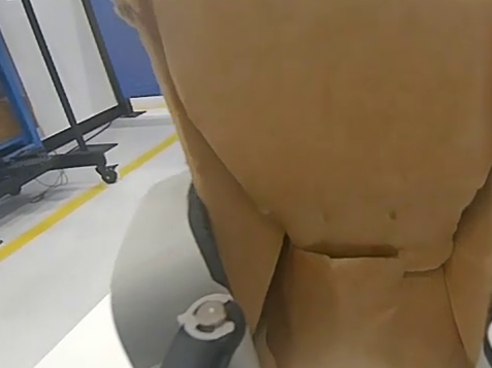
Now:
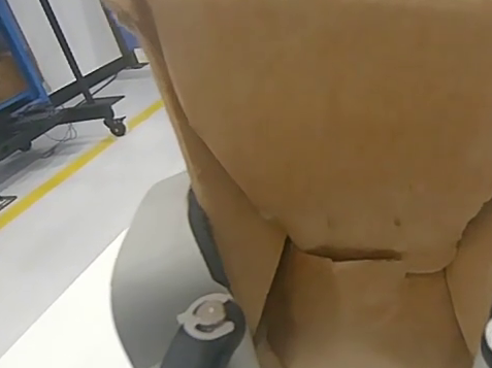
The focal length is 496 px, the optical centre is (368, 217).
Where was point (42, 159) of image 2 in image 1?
[31, 204]
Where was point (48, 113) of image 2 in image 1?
[41, 159]
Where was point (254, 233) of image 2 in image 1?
moved
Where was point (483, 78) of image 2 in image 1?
moved
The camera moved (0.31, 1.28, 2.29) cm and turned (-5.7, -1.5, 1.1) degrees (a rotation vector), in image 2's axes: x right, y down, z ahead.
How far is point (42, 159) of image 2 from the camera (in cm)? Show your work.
In image 1: (31, 204)
Lens distortion: too large to triangulate
Depth ~ 233.7 cm
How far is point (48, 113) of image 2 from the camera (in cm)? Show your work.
In image 1: (41, 159)
Lens distortion: too large to triangulate
Depth ~ 235.6 cm
